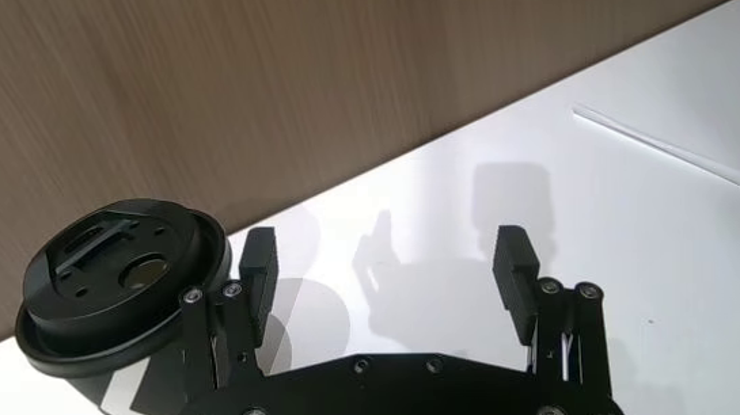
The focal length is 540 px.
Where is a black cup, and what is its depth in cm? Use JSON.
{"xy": [98, 324], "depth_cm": 19.4}
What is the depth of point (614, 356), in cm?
25.1
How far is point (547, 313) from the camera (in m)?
0.15
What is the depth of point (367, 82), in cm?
40.5
